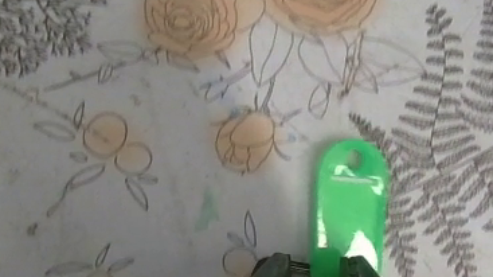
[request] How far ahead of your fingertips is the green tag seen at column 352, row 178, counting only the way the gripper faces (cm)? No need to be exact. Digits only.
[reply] 2
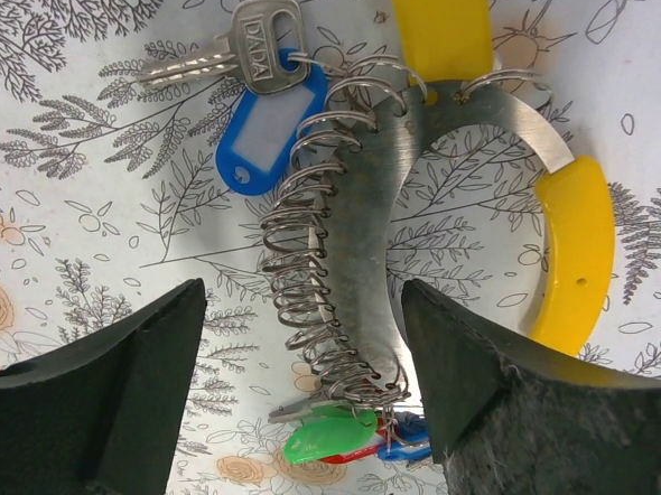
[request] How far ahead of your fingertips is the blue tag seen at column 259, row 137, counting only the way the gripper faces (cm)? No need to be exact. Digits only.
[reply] 3
